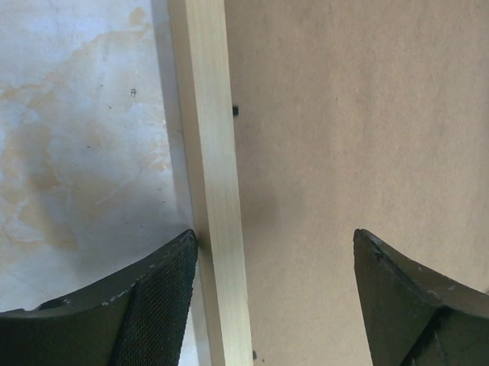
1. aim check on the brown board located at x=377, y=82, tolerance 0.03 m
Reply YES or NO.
NO
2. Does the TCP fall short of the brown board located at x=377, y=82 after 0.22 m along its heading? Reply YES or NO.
NO
